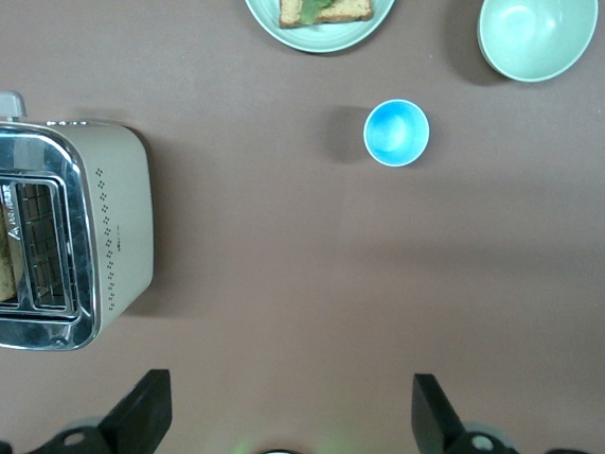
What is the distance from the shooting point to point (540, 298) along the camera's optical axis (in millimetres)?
610

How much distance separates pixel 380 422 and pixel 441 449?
0.635m

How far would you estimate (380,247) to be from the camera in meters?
0.603

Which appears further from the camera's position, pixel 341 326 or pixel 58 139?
pixel 341 326

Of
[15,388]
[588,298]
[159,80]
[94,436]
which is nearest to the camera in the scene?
[94,436]

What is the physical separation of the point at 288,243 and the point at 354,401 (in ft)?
0.963

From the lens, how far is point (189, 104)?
56.6 centimetres

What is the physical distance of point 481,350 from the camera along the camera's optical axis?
637 mm

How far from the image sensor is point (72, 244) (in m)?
0.436

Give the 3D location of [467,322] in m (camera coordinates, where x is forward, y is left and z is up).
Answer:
(0.626, -0.258, -0.150)

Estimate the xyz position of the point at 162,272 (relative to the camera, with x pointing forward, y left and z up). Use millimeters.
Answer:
(630, 212, -69)

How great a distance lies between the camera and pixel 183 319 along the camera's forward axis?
2.125 ft

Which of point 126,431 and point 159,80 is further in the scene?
point 159,80

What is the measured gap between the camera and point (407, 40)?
1.749ft

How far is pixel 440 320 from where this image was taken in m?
0.627

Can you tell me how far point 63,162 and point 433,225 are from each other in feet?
1.532

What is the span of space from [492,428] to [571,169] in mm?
441

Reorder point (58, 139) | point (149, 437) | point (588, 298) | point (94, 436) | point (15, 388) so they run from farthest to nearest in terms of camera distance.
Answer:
1. point (15, 388)
2. point (588, 298)
3. point (58, 139)
4. point (149, 437)
5. point (94, 436)

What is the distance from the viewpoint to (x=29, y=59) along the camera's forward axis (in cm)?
56.1

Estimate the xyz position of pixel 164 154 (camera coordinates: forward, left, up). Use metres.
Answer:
(0.584, 0.192, 0.101)

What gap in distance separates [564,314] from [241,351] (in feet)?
1.677

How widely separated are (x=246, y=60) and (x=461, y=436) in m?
0.532

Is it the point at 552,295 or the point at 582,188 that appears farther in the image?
the point at 552,295
